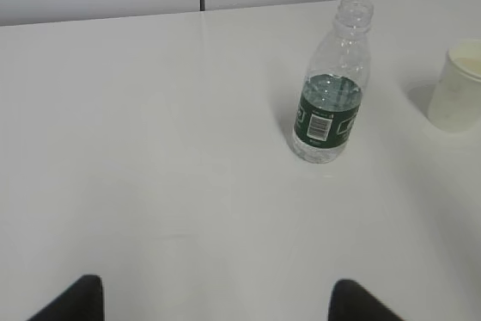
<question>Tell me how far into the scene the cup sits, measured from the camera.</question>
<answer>approx. 17.7 inches</answer>
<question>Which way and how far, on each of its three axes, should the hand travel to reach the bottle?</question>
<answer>right 4.1 inches; up 0.5 inches; forward 11.7 inches</answer>
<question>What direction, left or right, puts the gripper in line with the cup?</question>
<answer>right</answer>
